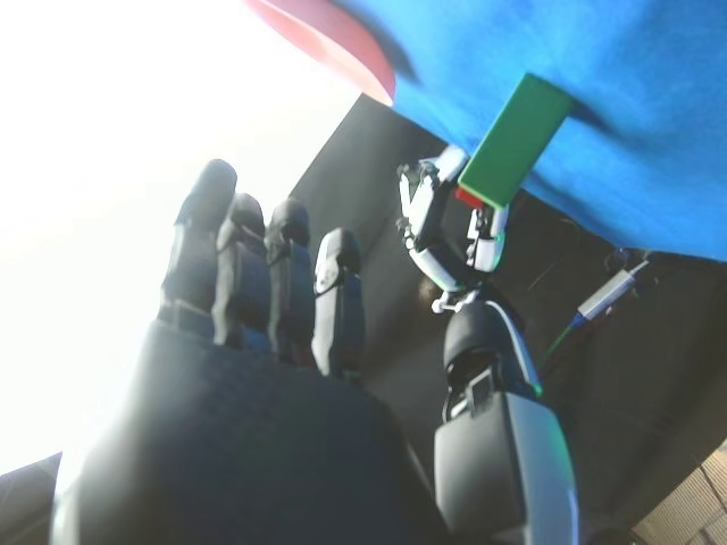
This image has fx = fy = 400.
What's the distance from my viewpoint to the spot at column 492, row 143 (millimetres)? 187 millimetres
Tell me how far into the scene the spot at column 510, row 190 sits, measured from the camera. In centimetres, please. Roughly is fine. 19 centimetres
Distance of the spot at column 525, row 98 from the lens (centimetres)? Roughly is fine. 18 centimetres
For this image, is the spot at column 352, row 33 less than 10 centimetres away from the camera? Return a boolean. False
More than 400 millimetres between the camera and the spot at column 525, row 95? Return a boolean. False
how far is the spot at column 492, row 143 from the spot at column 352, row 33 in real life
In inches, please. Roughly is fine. 5 inches
